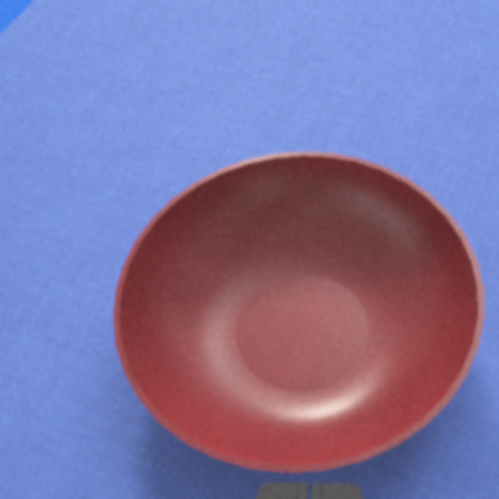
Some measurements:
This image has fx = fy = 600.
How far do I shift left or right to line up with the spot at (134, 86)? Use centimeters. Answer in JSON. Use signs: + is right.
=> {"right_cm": -13.1}
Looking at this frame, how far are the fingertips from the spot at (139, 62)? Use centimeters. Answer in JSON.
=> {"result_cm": 42.8}
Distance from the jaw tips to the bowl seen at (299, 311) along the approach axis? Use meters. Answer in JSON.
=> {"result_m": 0.216}
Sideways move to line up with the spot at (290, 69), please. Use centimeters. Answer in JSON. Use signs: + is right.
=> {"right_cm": -1.6}
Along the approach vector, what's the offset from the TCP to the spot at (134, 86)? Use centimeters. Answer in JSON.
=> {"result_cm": 38.4}
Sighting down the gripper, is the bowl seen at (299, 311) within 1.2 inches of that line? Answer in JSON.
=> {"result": false}
